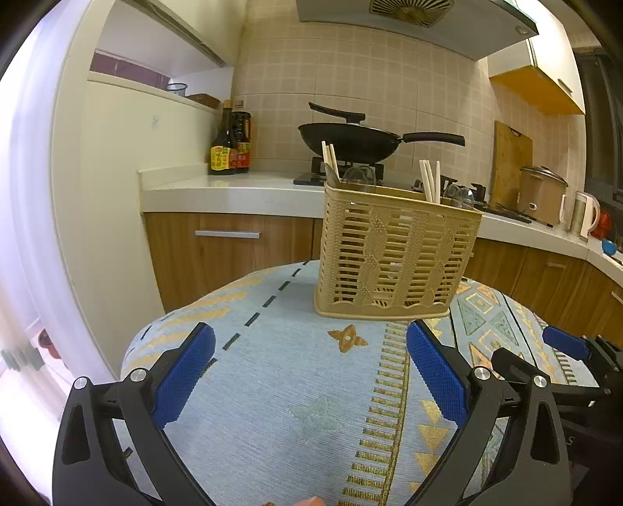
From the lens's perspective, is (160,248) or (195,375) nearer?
(195,375)

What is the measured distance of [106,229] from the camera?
0.33 m

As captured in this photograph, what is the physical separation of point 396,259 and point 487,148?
45.21 inches

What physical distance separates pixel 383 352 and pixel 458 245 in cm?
14.7

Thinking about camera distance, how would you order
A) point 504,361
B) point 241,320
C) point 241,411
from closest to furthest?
point 504,361 → point 241,411 → point 241,320

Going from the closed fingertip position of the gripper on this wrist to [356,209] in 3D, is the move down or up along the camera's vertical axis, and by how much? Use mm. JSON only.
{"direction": "up", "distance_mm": 81}

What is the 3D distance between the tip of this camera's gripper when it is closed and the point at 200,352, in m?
0.06

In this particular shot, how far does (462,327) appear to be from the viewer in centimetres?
26.0

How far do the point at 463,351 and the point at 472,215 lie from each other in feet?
0.51

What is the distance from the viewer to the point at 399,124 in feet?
2.85

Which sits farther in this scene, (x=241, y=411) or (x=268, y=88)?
(x=268, y=88)

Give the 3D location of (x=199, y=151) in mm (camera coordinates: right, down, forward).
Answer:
(-372, -355, 680)

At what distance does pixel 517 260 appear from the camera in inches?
18.79

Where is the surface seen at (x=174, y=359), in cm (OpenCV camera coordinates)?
(-5.3, 3.9, 7.5)

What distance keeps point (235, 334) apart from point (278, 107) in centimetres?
95.4

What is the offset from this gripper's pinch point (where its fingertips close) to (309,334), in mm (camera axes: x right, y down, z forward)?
(-2, 46, 114)

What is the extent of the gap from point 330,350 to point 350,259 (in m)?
0.10

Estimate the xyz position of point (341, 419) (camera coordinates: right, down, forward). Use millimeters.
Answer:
(24, 125, 155)

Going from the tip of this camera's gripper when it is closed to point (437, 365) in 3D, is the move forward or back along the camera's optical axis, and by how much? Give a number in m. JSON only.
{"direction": "back", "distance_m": 0.051}

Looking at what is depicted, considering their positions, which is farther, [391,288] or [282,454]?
[391,288]

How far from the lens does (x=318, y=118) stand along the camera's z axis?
2.885ft

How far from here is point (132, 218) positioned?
415 mm

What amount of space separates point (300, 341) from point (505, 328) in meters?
0.29

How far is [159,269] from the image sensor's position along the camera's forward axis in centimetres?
51.3

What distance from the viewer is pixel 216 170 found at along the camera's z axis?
2.392 feet

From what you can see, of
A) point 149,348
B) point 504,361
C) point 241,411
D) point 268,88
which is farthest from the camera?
point 268,88

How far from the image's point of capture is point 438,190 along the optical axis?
0.886 feet
